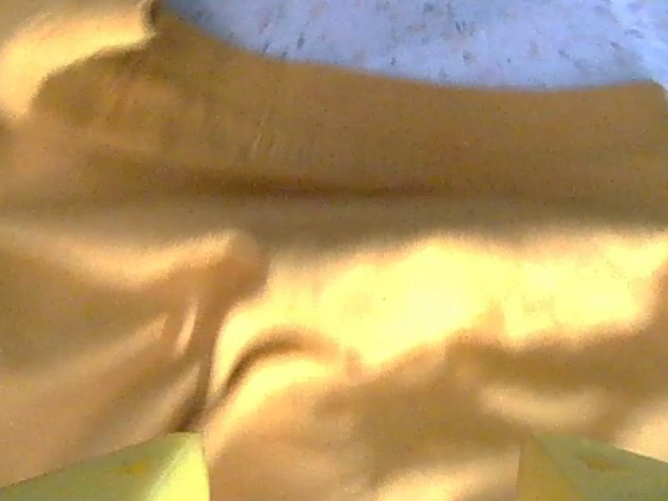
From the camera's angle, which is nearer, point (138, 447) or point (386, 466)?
point (138, 447)

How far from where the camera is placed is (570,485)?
0.072 m

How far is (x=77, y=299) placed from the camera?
175 millimetres

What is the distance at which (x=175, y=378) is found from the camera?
17.2 cm

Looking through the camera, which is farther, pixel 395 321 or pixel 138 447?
pixel 395 321

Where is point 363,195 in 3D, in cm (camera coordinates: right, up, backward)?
(0.8, 1.4, -15.8)

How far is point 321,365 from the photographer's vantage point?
0.163m

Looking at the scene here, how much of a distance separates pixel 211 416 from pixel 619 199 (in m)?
0.117

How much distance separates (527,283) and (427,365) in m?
0.033

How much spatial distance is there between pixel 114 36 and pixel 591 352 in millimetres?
144

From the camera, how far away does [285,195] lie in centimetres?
16.3

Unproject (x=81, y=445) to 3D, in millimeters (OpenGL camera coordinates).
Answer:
(-71, -55, -181)

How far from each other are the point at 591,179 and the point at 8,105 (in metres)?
0.153

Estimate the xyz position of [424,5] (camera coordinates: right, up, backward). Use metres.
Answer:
(0.022, 0.059, -0.148)

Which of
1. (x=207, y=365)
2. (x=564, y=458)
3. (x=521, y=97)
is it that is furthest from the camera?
(x=207, y=365)

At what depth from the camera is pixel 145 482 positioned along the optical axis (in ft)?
0.249

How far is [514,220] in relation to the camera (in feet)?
0.478

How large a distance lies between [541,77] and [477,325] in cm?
6.1

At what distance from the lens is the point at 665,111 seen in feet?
0.462

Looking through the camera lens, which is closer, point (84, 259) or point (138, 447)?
point (138, 447)

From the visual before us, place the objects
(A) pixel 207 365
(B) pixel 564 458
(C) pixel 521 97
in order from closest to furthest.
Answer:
(B) pixel 564 458 < (C) pixel 521 97 < (A) pixel 207 365

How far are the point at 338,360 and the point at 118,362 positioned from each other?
0.061 m

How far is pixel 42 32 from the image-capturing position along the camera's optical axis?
0.162 meters
